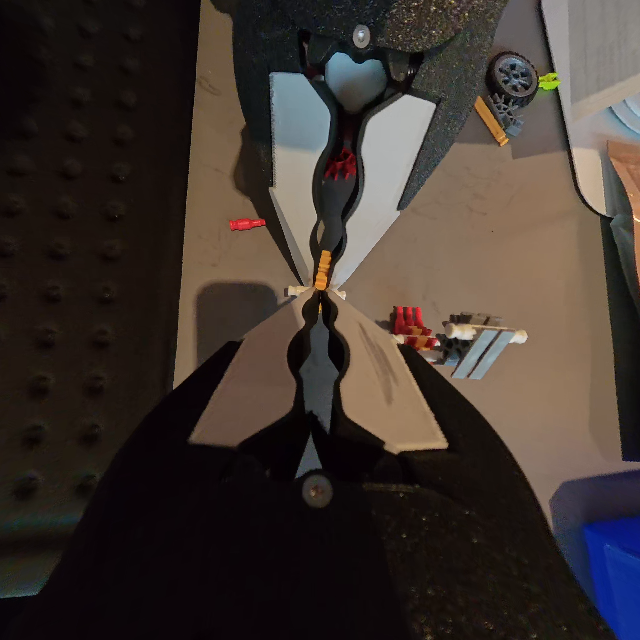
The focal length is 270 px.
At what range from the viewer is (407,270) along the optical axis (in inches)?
7.25

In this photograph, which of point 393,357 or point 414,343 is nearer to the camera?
point 393,357

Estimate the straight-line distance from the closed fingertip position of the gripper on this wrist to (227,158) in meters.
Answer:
0.11

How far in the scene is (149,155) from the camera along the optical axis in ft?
0.48

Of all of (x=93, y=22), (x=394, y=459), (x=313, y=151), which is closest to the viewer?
(x=394, y=459)

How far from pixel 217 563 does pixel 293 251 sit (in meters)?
0.13

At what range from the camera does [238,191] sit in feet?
0.57

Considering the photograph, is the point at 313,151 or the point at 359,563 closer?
the point at 359,563

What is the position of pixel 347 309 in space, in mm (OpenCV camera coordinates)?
(12, -4, 114)

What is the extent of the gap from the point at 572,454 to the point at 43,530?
11.80 inches

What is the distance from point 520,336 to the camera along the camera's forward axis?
11.0cm

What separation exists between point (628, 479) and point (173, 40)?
41.1cm

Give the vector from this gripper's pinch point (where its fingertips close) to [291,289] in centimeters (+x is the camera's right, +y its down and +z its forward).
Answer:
(-1.7, -0.3, 0.6)

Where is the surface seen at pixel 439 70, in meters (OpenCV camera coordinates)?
(0.043, -0.089, 0.096)

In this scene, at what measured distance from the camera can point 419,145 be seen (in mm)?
110

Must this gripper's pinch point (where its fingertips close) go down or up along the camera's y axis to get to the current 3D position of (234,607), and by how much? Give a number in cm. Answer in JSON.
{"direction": "down", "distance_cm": 5.6}

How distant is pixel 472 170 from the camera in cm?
20.5

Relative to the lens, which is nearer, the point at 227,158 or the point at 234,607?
the point at 234,607

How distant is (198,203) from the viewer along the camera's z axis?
0.552 ft

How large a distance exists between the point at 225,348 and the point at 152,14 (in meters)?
0.21

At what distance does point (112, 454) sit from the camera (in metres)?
0.12

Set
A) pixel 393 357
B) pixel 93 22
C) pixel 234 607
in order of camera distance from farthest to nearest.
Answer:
pixel 93 22 → pixel 393 357 → pixel 234 607

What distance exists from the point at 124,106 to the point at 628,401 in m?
0.38

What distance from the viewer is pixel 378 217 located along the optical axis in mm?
128

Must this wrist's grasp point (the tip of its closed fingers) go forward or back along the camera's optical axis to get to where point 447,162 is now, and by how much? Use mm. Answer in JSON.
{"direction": "forward", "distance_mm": 50}

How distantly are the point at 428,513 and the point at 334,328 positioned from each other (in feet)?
0.21

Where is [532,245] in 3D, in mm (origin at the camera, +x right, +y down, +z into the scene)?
(160, -57, 203)
